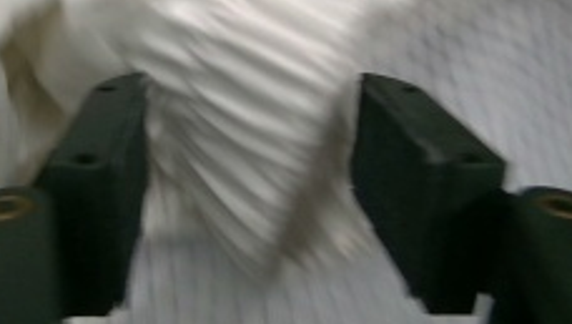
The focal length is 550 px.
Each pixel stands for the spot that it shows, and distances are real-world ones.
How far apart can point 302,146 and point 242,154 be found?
1.1 centimetres

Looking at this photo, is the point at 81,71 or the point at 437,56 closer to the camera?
the point at 81,71

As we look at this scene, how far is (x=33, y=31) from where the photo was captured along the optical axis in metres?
0.105

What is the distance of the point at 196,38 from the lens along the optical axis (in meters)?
0.099

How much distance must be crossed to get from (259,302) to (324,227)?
21 mm

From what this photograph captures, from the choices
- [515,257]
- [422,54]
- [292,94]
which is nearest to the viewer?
[515,257]

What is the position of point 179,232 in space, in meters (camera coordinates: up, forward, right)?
(-0.015, 0.116, -0.023)

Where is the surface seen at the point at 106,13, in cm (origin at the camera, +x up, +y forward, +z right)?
(2.9, 10.2, -3.5)

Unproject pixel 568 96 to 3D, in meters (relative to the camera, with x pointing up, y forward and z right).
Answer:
(0.019, 0.166, 0.080)

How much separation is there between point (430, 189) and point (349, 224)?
47 millimetres

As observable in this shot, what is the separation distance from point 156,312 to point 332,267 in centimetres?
3.9

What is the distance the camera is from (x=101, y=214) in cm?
7.0

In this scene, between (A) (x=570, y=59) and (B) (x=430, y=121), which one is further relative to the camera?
(A) (x=570, y=59)

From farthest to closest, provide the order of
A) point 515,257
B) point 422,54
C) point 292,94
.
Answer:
1. point 422,54
2. point 292,94
3. point 515,257

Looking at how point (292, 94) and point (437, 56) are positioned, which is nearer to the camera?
point (292, 94)

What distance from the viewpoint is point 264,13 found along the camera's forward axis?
4.11 inches

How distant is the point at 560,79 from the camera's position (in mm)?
166

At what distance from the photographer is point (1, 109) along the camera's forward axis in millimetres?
104

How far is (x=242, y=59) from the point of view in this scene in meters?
0.102

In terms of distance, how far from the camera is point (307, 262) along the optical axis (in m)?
0.121

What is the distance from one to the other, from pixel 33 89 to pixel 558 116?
0.141 metres

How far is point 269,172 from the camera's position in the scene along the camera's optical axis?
4.13 inches
